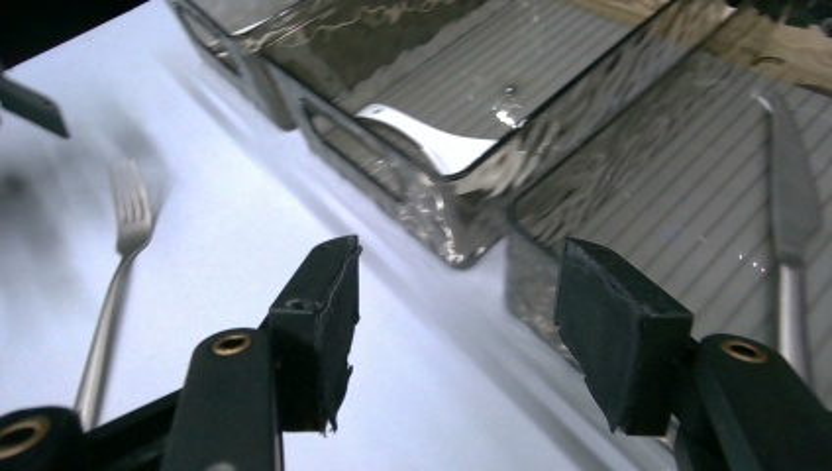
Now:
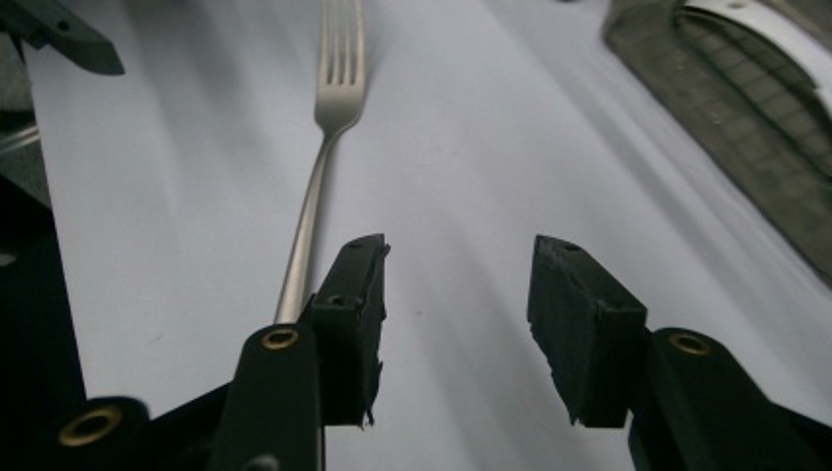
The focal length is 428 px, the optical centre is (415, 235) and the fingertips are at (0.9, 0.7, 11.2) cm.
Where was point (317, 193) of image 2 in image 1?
[112, 301]
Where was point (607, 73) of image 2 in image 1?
[322, 175]
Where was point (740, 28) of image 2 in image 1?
[385, 125]
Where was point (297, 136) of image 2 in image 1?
[102, 266]
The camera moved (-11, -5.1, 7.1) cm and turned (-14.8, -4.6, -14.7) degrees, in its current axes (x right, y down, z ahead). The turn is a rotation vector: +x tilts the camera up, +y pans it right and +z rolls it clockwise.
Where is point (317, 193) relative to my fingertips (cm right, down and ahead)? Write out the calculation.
In image 1: (112, 301)
Lens distortion: small
Corrected for the turn = (112, 301) rotated by (14.8, 4.6, 14.7) degrees = (164, 118)
Shift in x = 164 - 317 = -153 px
Pixels from centre = 164 - 415 = -251 px
Depth = (focal length * move right - pixels from centre * move ahead) / shift = (428 * (-11) - (-251) * 7.1) / (-153) = (-4708 - (-1782.1)) / (-153) = -2925.9 / (-153) = 19.1 cm
Right of the camera = (x - centre x) * depth / focal length = (317 - 415) * 19.1 / 428 = -4.4 cm
Down from the camera = (y - centre y) * depth / focal length = (193 - 235) * 19.1 / 428 = -1.9 cm
Offset = (right, down, depth) - fingertips = (-4.4, -1.9, 19.1) - (0.9, 0.7, 11.2) = (-5.3, -2.6, 7.9) cm
Between the fingers? no
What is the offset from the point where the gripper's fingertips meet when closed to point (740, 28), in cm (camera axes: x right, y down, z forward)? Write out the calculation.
In image 1: (385, 125)
Lens distortion: small
Corrected for the turn = (385, 125) rotated by (14.8, 4.6, 14.7) degrees = (465, -3)
Shift in x = 465 - 740 = -275 px
Pixels from centre = 465 - 415 = 50 px
Depth = (focal length * move right - pixels from centre * move ahead) / shift = (428 * (-11) - 50 * 7.1) / (-275) = (-4708 - 355) / (-275) = -5063 / (-275) = 18.4 cm
Right of the camera: about 14.1 cm
Down from the camera: about -9.0 cm
Offset = (right, down, depth) - fingertips = (14.1, -9.0, 18.4) - (0.9, 0.7, 11.2) = (13.2, -9.7, 7.2) cm
Between the fingers? no
